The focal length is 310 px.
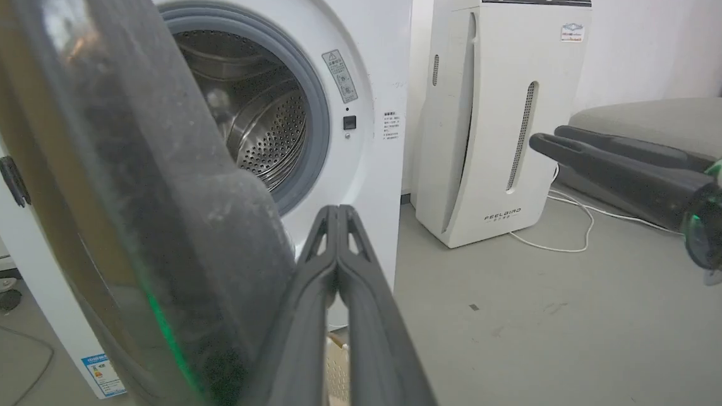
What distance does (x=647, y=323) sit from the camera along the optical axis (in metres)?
0.74

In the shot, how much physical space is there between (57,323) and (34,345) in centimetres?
36.2

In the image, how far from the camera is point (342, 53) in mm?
453

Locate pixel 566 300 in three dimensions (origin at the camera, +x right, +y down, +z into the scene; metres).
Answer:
(0.527, 0.251, 0.810)

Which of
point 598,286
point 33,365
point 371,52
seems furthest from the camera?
point 598,286

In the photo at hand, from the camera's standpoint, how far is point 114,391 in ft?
1.76

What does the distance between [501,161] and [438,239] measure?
325 mm

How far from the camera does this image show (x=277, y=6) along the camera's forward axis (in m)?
0.39

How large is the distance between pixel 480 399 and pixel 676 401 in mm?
376

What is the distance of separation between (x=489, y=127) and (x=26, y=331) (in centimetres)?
125.0

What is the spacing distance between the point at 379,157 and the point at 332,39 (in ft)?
0.66

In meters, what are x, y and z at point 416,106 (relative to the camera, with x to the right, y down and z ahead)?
(0.196, -0.345, 1.103)

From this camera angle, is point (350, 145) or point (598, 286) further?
point (598, 286)

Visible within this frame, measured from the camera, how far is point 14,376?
0.56 m

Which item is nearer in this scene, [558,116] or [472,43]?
[472,43]

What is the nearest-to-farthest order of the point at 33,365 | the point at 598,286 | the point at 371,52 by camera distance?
the point at 371,52 → the point at 33,365 → the point at 598,286

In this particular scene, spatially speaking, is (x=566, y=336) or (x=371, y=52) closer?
(x=371, y=52)

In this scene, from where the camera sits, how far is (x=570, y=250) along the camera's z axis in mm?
988

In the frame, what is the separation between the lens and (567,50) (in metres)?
0.78

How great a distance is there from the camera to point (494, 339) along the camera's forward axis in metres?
0.71

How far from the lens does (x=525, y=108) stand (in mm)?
825

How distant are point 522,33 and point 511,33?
0.104 ft

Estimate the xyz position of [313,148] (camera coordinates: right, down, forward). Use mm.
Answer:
(-80, -90, 503)
